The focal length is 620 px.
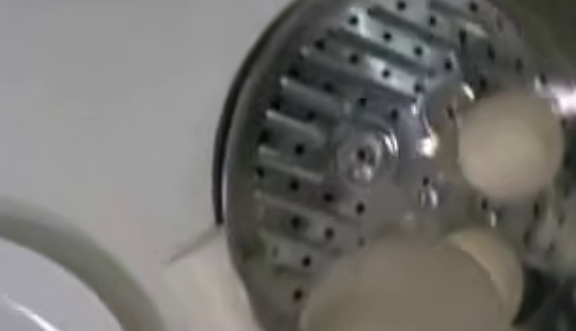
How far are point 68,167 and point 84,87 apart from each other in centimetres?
6.5

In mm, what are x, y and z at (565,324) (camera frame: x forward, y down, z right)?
(406, 111, 195)

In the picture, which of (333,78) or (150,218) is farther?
(150,218)

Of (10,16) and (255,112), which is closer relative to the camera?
(255,112)

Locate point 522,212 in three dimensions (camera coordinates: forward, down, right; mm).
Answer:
(443, 35, 175)

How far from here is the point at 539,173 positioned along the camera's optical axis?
399 millimetres

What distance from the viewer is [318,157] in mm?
413

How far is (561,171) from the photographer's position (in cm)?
45.0

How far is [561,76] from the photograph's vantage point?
1.453 ft

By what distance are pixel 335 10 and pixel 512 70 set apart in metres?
0.14

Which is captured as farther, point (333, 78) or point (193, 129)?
point (193, 129)

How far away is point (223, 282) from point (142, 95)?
0.777 ft

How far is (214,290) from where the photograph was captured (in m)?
0.35

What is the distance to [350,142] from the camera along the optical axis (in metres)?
0.42

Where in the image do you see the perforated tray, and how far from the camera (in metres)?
(354, 103), 0.415 metres

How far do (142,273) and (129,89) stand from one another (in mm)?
153

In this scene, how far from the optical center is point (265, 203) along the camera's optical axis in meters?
0.41

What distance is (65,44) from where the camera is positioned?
0.52 metres
